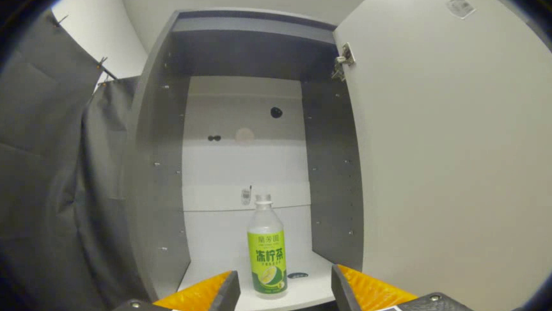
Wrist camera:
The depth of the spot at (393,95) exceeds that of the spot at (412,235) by 47 millimetres.
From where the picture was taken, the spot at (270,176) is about 573 millimetres away.
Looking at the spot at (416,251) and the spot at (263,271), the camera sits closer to the spot at (416,251).
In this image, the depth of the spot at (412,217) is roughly 214 millimetres.
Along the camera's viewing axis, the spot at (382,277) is 237 millimetres out.
